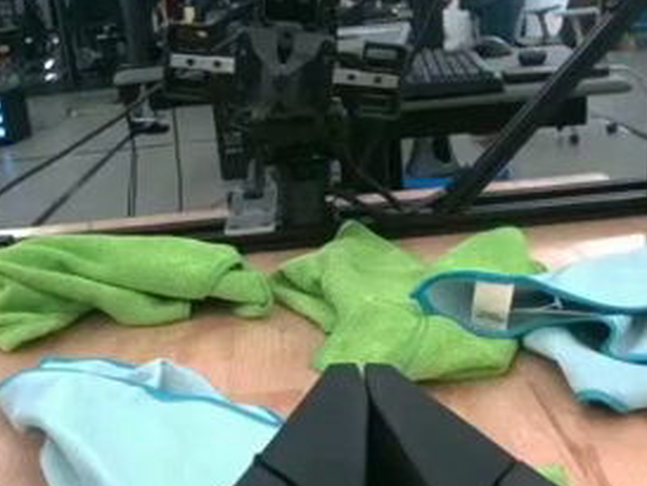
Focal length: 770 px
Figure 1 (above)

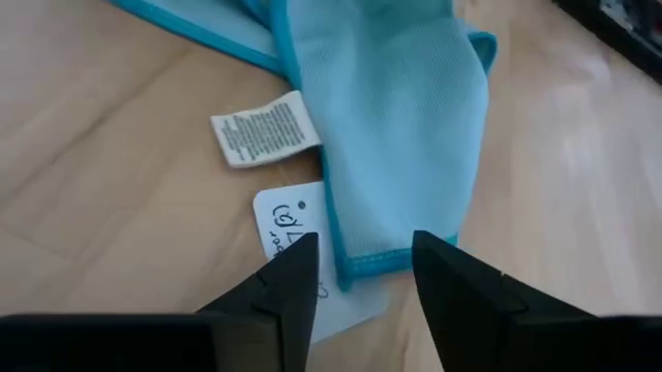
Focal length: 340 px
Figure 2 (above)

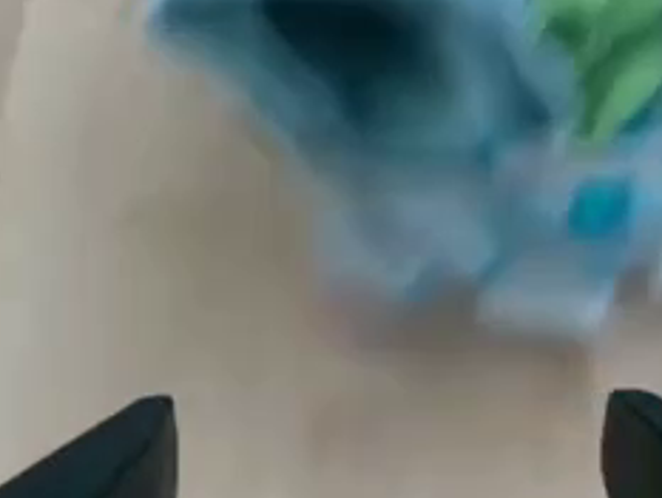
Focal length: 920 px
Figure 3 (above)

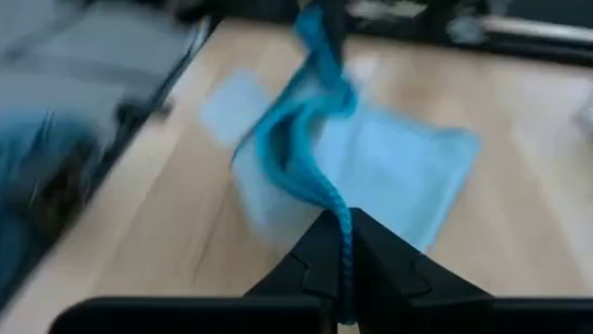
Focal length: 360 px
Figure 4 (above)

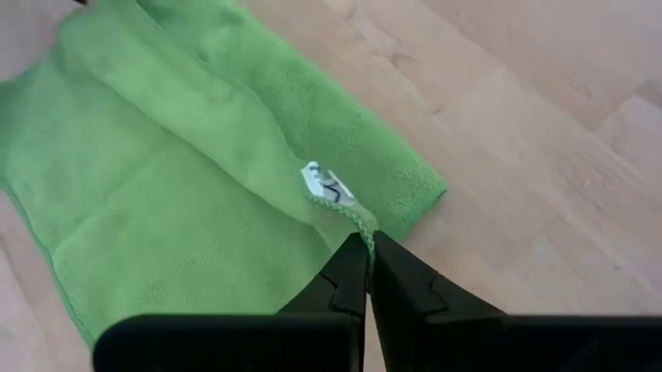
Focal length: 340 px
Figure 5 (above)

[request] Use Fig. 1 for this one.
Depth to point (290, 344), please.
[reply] It's about 561 millimetres away.
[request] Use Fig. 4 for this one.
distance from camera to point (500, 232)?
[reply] The camera is 306 millimetres from point (500, 232).
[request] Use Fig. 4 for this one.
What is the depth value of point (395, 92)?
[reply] Somewhere near 461 millimetres.
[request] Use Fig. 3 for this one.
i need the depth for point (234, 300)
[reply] That's 276 millimetres.
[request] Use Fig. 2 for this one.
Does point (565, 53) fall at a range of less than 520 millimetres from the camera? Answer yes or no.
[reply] yes
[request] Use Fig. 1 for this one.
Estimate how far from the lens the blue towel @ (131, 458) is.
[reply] It's about 360 millimetres away.
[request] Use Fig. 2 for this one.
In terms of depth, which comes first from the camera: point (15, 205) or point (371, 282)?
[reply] Point (15, 205) is closest.
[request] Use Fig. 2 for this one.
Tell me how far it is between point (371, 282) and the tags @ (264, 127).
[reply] About 65 millimetres.
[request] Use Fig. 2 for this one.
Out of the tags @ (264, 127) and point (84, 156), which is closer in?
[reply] It's point (84, 156).
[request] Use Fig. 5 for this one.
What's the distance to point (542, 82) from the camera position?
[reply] It's roughly 190 millimetres from the lens.
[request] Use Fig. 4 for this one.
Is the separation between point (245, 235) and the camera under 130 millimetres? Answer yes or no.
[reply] no
